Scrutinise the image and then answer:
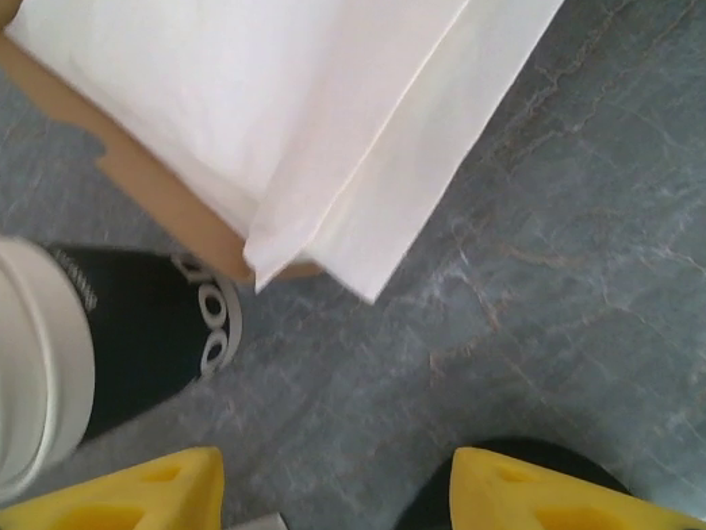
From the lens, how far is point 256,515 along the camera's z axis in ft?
0.847

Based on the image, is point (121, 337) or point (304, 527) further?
point (304, 527)

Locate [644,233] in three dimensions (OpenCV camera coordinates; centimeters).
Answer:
(9.8, -1.1, 18.0)

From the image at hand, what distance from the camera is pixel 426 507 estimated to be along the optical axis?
0.171m

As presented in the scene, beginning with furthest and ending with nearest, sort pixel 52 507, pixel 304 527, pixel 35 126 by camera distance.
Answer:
1. pixel 35 126
2. pixel 304 527
3. pixel 52 507

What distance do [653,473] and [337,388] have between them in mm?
123

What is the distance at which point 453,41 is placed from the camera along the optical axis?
0.442 ft

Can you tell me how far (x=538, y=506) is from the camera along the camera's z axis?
0.231 feet

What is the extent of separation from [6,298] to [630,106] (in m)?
0.204

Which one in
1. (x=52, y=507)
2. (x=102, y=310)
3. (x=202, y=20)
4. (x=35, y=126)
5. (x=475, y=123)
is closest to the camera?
(x=52, y=507)

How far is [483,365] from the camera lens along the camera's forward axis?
206 mm

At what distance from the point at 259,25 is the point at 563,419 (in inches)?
7.48

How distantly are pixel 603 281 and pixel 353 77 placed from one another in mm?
111

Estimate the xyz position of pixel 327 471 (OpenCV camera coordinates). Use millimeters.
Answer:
(-12, 94, 239)

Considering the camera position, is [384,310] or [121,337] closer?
[121,337]

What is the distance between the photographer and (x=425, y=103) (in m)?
0.140

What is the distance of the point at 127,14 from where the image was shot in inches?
9.44

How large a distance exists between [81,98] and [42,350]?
151mm

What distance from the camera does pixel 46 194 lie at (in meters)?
0.313

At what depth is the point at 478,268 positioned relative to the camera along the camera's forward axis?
0.204 metres

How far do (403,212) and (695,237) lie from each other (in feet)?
0.330

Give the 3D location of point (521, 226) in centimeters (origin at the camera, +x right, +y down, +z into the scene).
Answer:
(6.2, -1.4, 19.7)
